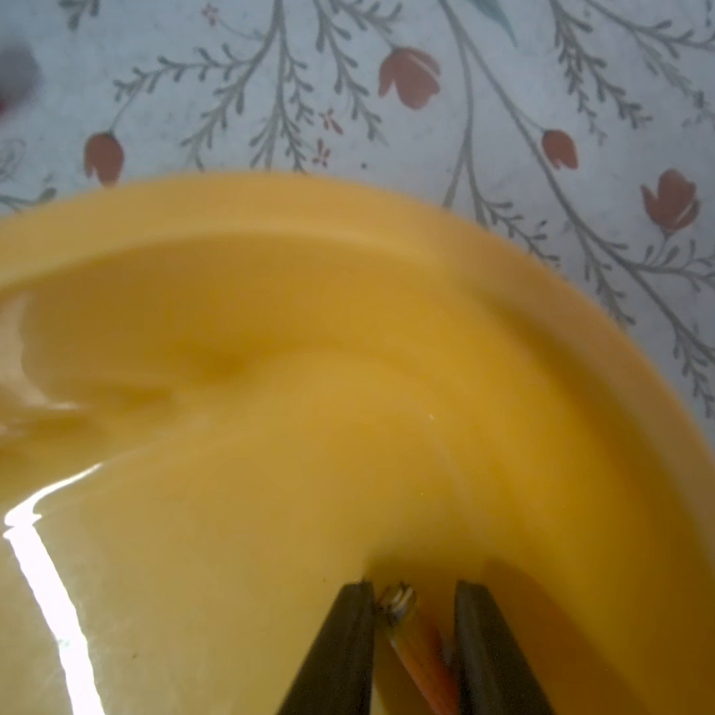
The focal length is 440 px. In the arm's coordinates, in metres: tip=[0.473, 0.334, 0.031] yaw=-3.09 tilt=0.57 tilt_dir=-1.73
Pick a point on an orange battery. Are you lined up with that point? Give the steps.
Orange battery: pixel (419, 648)
Where the gripper would land: (413, 603)
Offset right in the image ≈ 0.002 m
Offset up in the image ≈ -0.009 m
Image right, in the arm's axes = (cos(yaw), sin(yaw)) = (cos(-3.09), sin(-3.09)) = (-0.999, -0.052)
Image up, in the arm's axes = (-sin(yaw), cos(yaw)) = (0.052, -0.999)
Move = offset right × image right + offset up × image up = 0.002 × (-0.999, -0.052) + (-0.009) × (0.052, -0.999) = (-0.002, 0.009) m
Target = tip + move = (0.473, 0.334) + (-0.002, 0.009) = (0.471, 0.343) m
Distance to move = √((-0.002)² + 0.009²) = 0.009 m
Lined up (within 0.02 m)? 0.009 < 0.02, so yes
